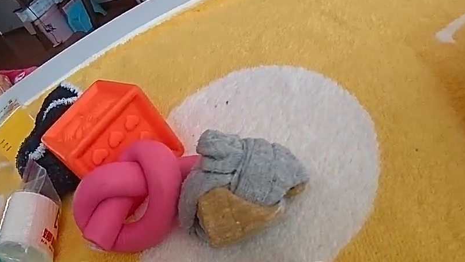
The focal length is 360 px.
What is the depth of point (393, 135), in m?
0.148
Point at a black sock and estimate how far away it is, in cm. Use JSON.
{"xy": [37, 137], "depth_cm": 21.4}
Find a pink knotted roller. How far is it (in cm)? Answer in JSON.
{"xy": [128, 204], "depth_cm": 16.6}
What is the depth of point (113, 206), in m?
0.165
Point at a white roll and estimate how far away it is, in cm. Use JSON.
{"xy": [27, 233], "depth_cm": 18.5}
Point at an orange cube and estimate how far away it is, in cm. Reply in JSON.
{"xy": [111, 129], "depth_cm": 17.7}
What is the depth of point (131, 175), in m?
0.160
